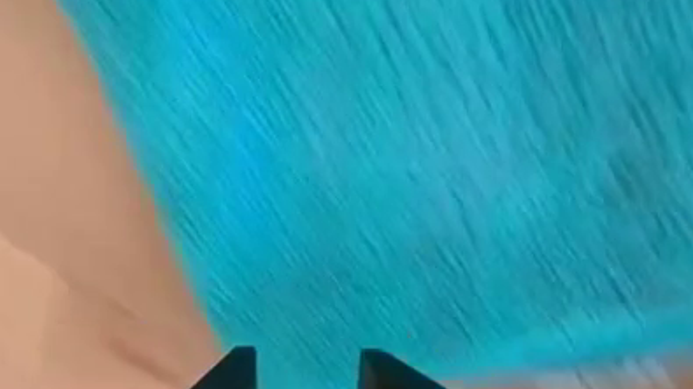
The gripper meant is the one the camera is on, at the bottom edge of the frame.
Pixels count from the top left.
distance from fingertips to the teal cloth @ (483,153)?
Something like 6.9 centimetres.
